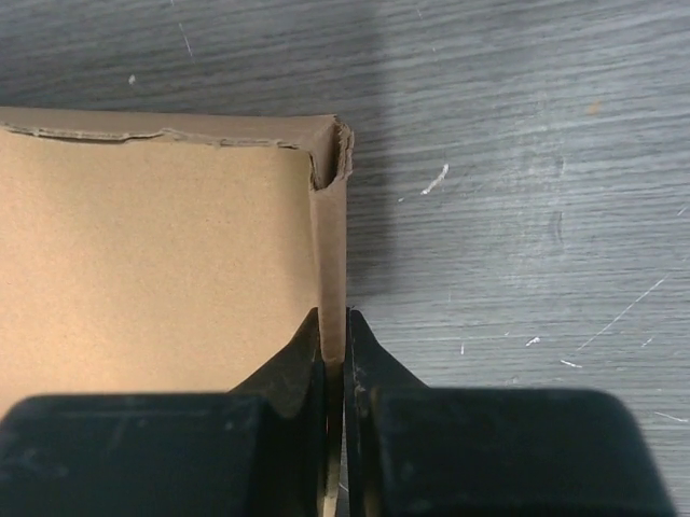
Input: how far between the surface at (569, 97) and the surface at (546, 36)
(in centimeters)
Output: approximately 1.8 cm
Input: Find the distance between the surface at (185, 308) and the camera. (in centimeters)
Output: approximately 17.0 cm
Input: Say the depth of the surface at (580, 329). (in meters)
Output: approximately 0.152 m
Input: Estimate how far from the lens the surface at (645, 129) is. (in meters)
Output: approximately 0.120 m
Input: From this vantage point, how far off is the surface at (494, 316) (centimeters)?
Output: approximately 15.5 cm
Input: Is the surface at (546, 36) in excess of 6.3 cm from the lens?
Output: yes
